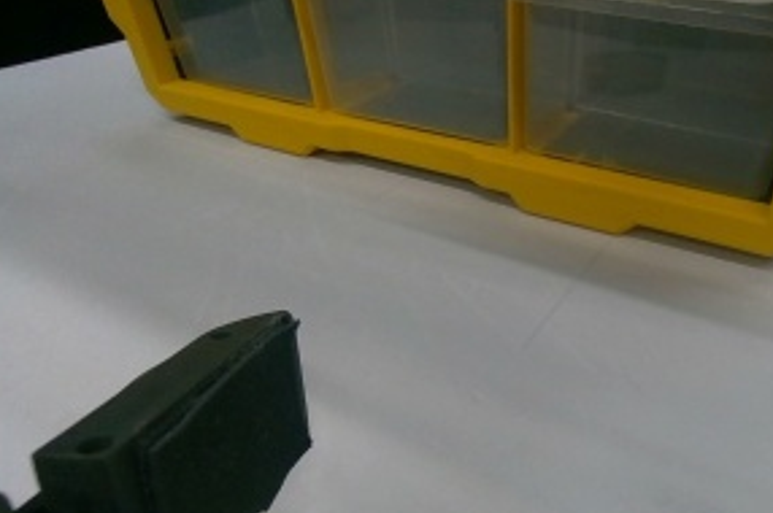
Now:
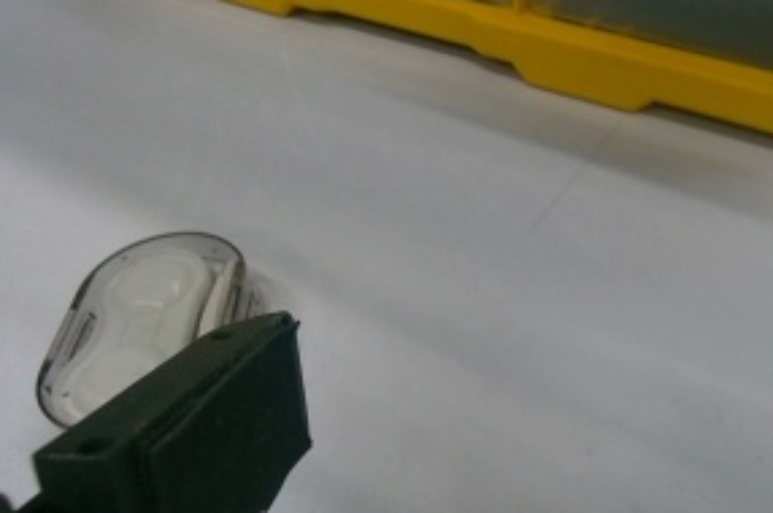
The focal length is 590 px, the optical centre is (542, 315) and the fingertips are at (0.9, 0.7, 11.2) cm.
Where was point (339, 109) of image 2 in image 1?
[352, 237]
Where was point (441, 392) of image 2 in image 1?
[439, 498]
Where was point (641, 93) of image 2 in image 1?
[625, 218]
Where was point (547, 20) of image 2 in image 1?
[538, 157]
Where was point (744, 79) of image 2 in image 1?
[715, 205]
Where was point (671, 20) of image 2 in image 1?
[648, 156]
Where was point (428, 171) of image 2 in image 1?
[431, 292]
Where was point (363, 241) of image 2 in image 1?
[370, 356]
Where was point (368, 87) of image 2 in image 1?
[380, 217]
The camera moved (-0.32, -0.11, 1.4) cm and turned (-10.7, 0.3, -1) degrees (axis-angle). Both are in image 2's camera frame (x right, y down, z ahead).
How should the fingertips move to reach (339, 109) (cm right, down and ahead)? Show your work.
Same point in image 1: (352, 237)
Lens distortion: small
With the camera's turn undone = (352, 237) rotated by (10.7, -0.3, 1) degrees = (343, 117)
Shift in y = 117 − 109 = 8 px, too small to triangulate
Depth by eye ≈ 24.0 cm
Right of the camera = (x − centre x) × depth / focal length = (339 − 542) × 24.0 / 590 = -8.3 cm
Down from the camera = (y − centre y) × depth / focal length = (109 − 315) × 24.0 / 590 = -8.4 cm
Offset = (right, down, depth) − fingertips = (-8.3, -8.4, 24.0) − (0.9, 0.7, 11.2) = (-9.2, -9.1, 12.8) cm
Is that point where the fingertips would close? no
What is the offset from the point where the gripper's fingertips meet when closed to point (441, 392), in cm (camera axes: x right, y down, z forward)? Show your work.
Same point in image 1: (439, 498)
Lens distortion: small
With the camera's turn undone = (439, 498) rotated by (10.7, -0.3, 1) degrees = (438, 381)
Shift in y = 381 − 392 = -11 px
Pixels from centre = 381 − 315 = 66 px
Depth = (focal length × move down − pixels from centre × move ahead) / shift = (590 × (-0.11) − 66 × 1.4) / (-11) = (-64.9 − 92.4) / (-11) = -157.3 / (-11) = 14.3 cm
Right of the camera = (x − centre x) × depth / focal length = (441 − 542) × 14.3 / 590 = -2.4 cm
Down from the camera = (y − centre y) × depth / focal length = (392 − 315) × 14.3 / 590 = 1.9 cm
Offset = (right, down, depth) − fingertips = (-2.4, 1.9, 14.3) − (0.9, 0.7, 11.2) = (-3.3, 1.2, 3.1) cm
Is that point where the fingertips would close? no
